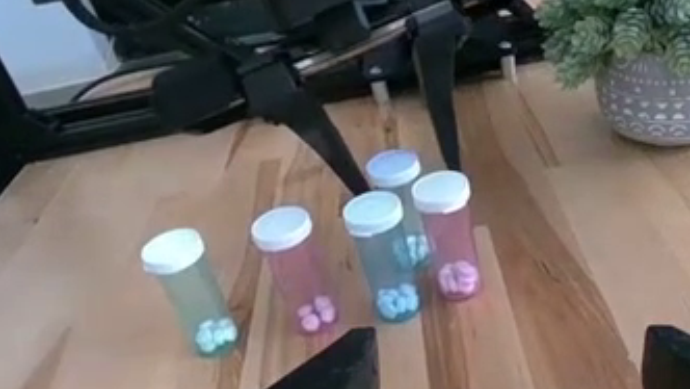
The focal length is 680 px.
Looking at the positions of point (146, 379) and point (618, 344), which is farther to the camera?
point (146, 379)

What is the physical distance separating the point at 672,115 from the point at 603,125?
0.235 feet

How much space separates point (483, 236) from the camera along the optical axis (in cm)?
36.9

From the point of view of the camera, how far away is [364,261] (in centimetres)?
31.3

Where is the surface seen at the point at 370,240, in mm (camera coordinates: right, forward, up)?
(13, 301, -20)

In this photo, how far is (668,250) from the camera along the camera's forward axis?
318 mm

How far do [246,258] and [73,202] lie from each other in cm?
18.6

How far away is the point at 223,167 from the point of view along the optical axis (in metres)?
0.523

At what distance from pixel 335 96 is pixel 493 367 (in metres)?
0.335

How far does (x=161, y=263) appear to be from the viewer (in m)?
0.316

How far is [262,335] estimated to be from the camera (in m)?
0.344

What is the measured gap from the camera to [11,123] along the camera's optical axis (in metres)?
0.595

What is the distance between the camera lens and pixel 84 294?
420 millimetres

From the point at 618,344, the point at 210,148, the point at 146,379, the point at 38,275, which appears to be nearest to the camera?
the point at 618,344

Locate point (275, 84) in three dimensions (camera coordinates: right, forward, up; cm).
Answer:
(-3.0, 32.0, 5.0)

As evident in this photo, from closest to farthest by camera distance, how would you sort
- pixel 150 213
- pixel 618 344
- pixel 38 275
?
pixel 618 344
pixel 38 275
pixel 150 213

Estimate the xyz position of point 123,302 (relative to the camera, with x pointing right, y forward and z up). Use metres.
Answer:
(-0.122, 0.401, -0.061)

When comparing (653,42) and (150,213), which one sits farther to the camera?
(150,213)

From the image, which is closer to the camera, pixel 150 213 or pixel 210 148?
pixel 150 213

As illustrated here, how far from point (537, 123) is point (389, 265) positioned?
209 mm

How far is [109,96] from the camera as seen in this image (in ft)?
2.092

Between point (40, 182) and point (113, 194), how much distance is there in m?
0.088

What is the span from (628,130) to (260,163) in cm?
26.1
